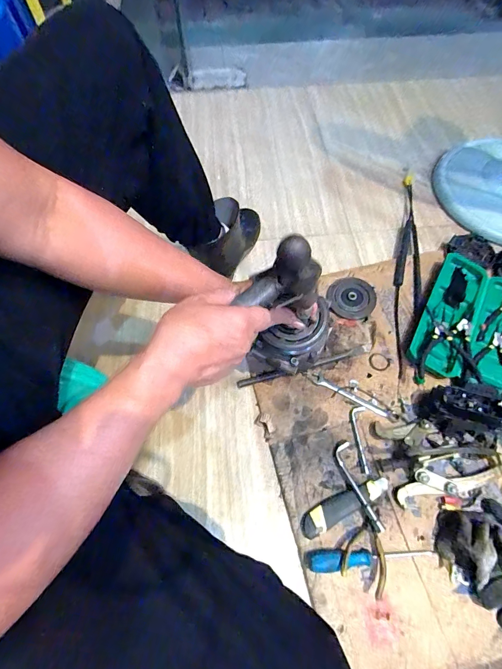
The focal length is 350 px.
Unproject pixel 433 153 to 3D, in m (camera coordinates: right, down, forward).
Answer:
(0.551, -0.547, 1.046)

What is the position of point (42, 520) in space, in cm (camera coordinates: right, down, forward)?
(-13.1, 11.7, 21.8)

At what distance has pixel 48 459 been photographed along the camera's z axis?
0.235 meters

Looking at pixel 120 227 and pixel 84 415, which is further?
pixel 120 227

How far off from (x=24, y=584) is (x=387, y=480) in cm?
55.3

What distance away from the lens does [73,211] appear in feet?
1.091

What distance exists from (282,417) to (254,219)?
482 mm

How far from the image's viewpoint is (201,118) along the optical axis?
3.549 feet

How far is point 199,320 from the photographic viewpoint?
30.0cm

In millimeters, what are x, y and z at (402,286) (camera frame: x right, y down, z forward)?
(349, -111, 796)

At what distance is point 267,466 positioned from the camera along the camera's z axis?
0.621 meters

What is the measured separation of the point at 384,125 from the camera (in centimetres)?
112.5

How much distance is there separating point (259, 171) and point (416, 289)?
0.562 m

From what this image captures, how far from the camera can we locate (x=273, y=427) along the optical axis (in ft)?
2.068

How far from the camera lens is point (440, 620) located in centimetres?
50.8

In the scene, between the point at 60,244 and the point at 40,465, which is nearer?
the point at 40,465

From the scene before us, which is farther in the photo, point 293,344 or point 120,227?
point 293,344

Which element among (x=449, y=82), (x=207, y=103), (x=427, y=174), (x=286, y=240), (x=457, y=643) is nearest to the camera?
(x=286, y=240)

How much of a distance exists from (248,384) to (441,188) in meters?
0.804

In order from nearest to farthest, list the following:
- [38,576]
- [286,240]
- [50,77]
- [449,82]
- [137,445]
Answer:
[38,576] → [137,445] → [286,240] → [50,77] → [449,82]

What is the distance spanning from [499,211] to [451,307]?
1.243 ft

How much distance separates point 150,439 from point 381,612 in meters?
0.454

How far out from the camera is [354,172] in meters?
1.017
